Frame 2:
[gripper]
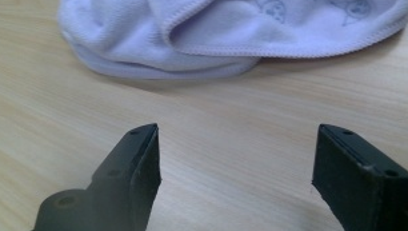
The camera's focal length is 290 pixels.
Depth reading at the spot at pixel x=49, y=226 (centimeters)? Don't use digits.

six centimetres

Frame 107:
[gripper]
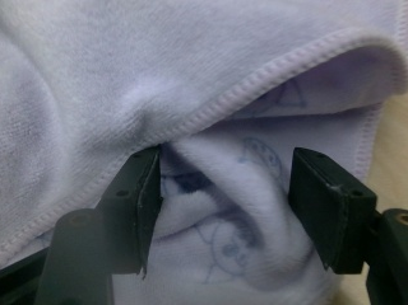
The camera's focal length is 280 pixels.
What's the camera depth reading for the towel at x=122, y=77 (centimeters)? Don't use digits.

ten centimetres

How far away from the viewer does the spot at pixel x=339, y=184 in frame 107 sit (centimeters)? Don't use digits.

seven centimetres

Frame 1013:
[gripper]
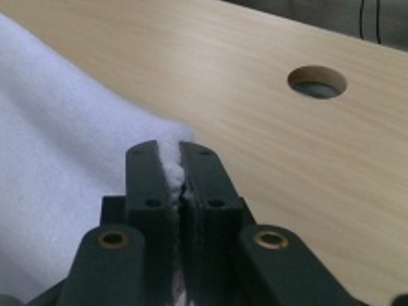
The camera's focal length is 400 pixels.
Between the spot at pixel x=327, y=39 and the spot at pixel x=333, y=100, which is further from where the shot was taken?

the spot at pixel x=327, y=39

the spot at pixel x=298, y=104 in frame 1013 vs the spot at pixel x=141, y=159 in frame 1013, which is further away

the spot at pixel x=298, y=104 in frame 1013

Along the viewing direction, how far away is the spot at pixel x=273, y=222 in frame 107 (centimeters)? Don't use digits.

nine centimetres

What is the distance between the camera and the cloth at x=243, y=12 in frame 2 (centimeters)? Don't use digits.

eighteen centimetres

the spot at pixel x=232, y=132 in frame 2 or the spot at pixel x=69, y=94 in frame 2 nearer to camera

the spot at pixel x=232, y=132 in frame 2

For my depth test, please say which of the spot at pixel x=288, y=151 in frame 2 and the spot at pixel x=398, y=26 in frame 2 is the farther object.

the spot at pixel x=398, y=26 in frame 2

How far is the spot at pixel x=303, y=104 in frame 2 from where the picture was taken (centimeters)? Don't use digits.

sixteen centimetres

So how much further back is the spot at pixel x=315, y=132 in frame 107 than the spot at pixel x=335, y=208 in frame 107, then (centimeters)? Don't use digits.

four centimetres

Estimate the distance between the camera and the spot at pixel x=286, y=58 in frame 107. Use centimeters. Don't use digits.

eight centimetres

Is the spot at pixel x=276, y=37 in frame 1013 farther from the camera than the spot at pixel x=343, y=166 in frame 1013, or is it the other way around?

the spot at pixel x=276, y=37 in frame 1013

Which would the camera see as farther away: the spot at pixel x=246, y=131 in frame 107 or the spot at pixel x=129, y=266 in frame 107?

the spot at pixel x=246, y=131 in frame 107

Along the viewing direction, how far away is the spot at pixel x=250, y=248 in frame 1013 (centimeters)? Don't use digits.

seven centimetres

